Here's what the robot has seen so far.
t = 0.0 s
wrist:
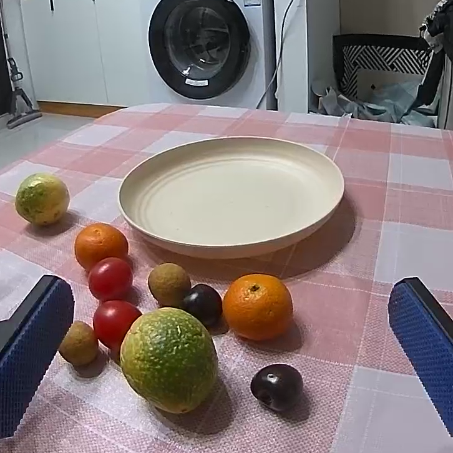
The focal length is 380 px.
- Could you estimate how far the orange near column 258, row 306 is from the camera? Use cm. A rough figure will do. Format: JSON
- {"estimate_cm": 20}
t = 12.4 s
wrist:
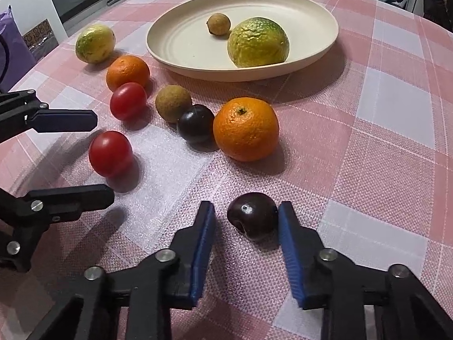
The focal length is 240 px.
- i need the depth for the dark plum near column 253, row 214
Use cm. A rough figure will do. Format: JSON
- {"estimate_cm": 12}
